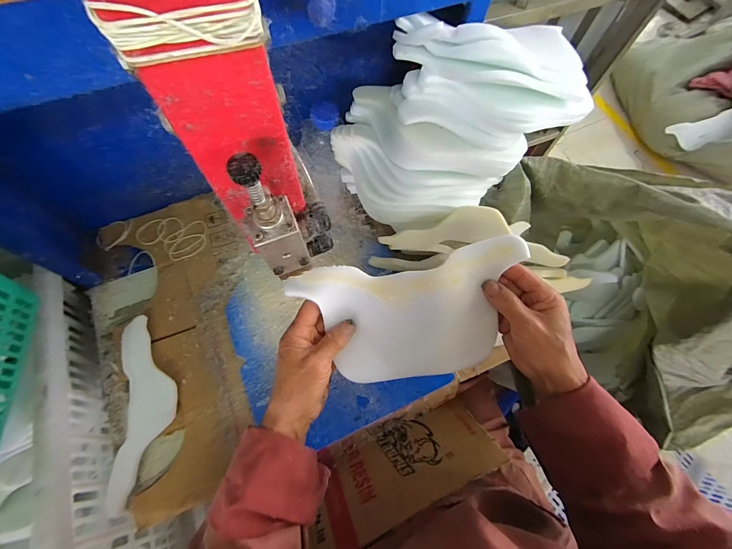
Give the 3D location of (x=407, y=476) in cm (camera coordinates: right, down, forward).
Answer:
(6.2, 30.0, 48.1)

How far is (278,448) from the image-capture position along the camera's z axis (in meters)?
0.30

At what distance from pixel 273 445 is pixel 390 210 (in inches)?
12.75

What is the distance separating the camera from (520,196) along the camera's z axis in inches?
19.60

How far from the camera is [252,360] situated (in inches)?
19.89

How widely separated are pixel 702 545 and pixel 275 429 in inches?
14.90

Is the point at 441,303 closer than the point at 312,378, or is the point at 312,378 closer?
the point at 312,378

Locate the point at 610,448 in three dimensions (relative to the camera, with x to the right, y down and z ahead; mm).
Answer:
(229, 163, 304)

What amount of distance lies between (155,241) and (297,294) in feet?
1.27

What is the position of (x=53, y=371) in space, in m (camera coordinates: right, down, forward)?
(-0.404, 0.126, 0.420)

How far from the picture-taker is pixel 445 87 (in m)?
0.38

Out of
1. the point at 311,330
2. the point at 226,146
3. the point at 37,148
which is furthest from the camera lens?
the point at 37,148

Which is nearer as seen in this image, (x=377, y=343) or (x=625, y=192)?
(x=377, y=343)

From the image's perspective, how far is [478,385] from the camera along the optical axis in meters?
0.59

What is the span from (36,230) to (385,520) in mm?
668

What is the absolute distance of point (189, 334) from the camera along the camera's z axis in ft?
1.71

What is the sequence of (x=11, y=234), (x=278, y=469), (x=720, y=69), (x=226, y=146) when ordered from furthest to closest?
(x=720, y=69) > (x=11, y=234) > (x=278, y=469) > (x=226, y=146)

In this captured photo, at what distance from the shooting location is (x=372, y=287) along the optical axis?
36.3 centimetres

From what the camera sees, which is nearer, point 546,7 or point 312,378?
point 312,378

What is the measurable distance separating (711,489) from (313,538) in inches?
40.00

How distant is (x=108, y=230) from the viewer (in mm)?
577

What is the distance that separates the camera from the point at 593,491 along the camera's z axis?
315mm

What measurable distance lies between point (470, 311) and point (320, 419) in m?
0.28
